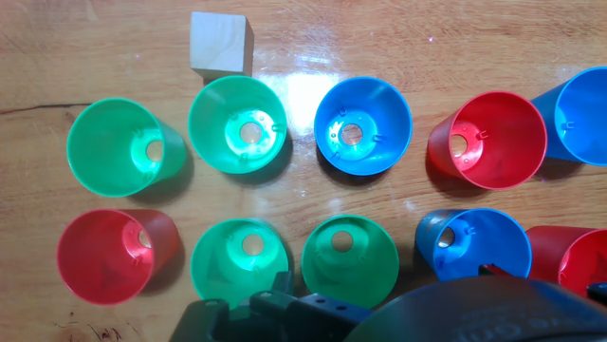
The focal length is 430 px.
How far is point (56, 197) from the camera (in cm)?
42.9
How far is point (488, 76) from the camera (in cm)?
42.4
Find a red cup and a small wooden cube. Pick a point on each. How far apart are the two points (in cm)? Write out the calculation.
Red cup: at (119, 243), depth: about 41.4 cm
Small wooden cube: at (222, 38), depth: about 37.3 cm
Difference across the image: about 21.3 cm
Depth difference = 41.4 - 37.3 = 4.1 cm
Total distance = sqrt(difference across the image^2 + depth difference^2) = sqrt(21.3^2 + 4.1^2) = 21.7 cm
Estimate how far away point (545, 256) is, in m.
0.37
